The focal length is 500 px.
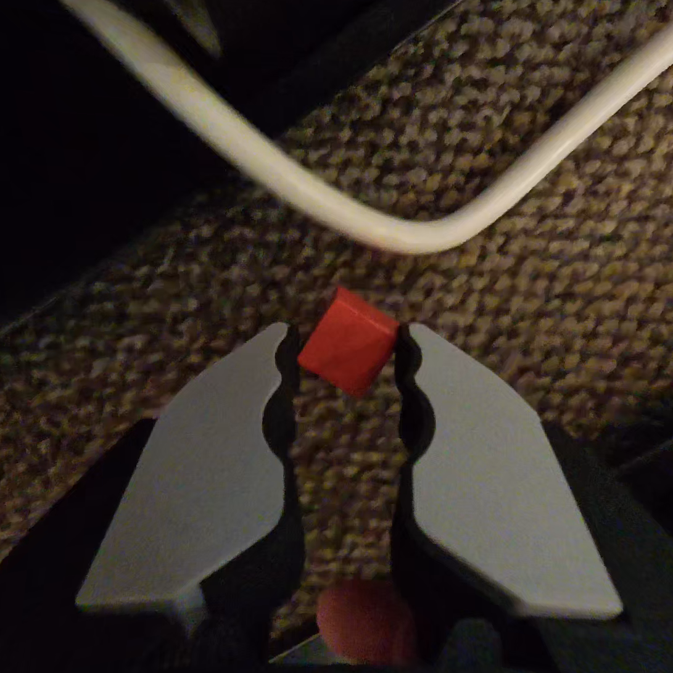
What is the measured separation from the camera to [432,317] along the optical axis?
6.45 inches

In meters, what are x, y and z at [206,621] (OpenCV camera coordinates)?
(-0.017, 0.037, 0.063)

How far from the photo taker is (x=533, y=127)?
15.3 centimetres

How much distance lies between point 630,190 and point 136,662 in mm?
172

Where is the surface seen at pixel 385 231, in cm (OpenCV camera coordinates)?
(1.4, -2.8, 13.9)

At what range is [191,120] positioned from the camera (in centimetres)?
11.9

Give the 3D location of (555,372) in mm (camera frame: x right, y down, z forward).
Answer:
(74, 13, 164)

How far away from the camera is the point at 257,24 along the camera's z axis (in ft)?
0.350

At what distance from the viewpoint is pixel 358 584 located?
0.419 ft

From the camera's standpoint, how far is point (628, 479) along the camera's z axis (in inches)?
5.45

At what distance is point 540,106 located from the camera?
0.153m

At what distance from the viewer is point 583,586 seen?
0.209 ft

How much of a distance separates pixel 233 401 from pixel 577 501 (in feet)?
0.208

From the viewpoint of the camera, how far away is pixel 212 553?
0.068 m
